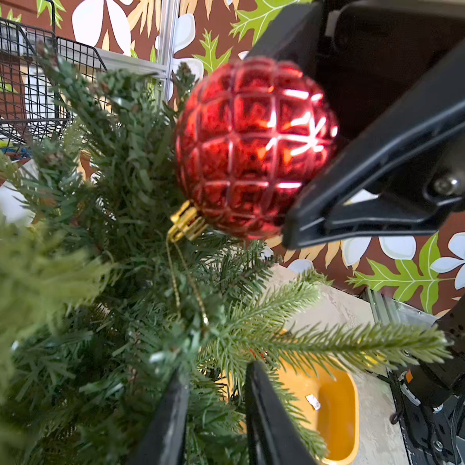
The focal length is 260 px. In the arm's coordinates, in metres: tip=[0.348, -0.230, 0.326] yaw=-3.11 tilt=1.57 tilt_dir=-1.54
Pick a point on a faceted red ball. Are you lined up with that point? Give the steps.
Faceted red ball: at (256, 124)
Where the gripper would land if lowered vertically: (199, 441)
Gap right in the image ≈ -0.006 m, ignoring height (the point only appears right of the landing spot because of the viewpoint)
Gap up in the image ≈ 0.009 m
Image right, in the arm's axes = (cos(yaw), sin(yaw)) = (cos(-3.11), sin(-3.11)) = (-1.000, -0.032)
Image up, in the arm's axes = (-sin(yaw), cos(yaw)) = (0.032, -1.000)
Move = gap right × image right + gap up × image up = -0.006 × (-1.000, -0.032) + 0.009 × (0.032, -1.000) = (0.006, -0.009) m
New position = tip + move = (0.348, -0.230) + (0.006, -0.009) = (0.354, -0.239) m
Distance to move = √(0.006² + (-0.009)²) = 0.011 m
Lined up (within 0.02 m)? 0.011 < 0.02, so yes
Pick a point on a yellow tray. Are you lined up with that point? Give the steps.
Yellow tray: at (334, 420)
Where the gripper would land if lowered vertically: (199, 441)
Gap right in the image ≈ 0.236 m
Gap up in the image ≈ 0.168 m
Image right, in the arm's axes = (cos(yaw), sin(yaw)) = (cos(-3.11), sin(-3.11)) = (-1.000, -0.032)
Image up, in the arm's axes = (-sin(yaw), cos(yaw)) = (0.032, -1.000)
Move = gap right × image right + gap up × image up = 0.236 × (-1.000, -0.032) + 0.168 × (0.032, -1.000) = (-0.231, -0.176) m
New position = tip + move = (0.348, -0.230) + (-0.231, -0.176) = (0.117, -0.406) m
Distance to move = √((-0.231)² + (-0.176)²) = 0.290 m
Lined up (within 0.02 m)? 0.290 ≥ 0.02, so no
